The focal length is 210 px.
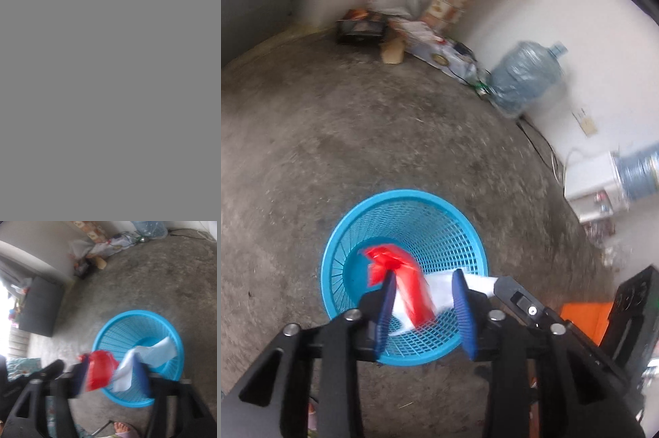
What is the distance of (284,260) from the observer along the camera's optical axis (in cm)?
37.5

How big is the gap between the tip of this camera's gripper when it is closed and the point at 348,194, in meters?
0.439

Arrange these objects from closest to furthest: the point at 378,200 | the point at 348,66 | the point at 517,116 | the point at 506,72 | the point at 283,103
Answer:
the point at 378,200, the point at 283,103, the point at 348,66, the point at 506,72, the point at 517,116

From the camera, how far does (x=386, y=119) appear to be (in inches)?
23.73

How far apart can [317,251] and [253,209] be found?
0.675 ft

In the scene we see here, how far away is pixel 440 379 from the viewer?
0.487 m

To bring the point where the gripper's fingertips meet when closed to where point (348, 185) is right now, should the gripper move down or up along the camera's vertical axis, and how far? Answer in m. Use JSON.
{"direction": "up", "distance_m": 0.129}

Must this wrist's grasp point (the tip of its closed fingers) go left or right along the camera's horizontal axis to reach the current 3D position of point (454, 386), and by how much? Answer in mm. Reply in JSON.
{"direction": "right", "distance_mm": 71}

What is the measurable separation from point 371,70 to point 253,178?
0.587 m

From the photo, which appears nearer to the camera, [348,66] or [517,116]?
[348,66]

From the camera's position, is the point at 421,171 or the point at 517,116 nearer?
the point at 421,171

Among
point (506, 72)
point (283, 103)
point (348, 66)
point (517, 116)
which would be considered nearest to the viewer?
point (283, 103)

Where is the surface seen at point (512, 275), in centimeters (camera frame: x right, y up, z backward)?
(27.3, -20.5, -71.8)

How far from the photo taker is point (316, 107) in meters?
0.489

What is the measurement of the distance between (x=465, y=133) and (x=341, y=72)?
0.534m

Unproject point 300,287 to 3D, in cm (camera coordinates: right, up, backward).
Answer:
(-31.9, -15.9, -38.2)

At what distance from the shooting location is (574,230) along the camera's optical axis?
1093mm

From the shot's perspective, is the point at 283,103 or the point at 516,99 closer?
the point at 283,103

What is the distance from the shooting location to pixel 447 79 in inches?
32.27

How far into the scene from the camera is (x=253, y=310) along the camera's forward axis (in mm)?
300

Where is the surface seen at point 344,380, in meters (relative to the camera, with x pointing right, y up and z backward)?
(-0.029, -0.052, -0.046)

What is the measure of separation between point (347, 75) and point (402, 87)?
0.719 ft

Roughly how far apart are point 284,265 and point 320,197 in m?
0.191

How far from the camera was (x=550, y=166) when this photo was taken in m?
1.085

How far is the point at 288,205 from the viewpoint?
407mm

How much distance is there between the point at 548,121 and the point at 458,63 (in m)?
0.634

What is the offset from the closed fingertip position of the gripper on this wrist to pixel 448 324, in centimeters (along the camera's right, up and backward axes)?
(3.1, -16.2, -23.4)
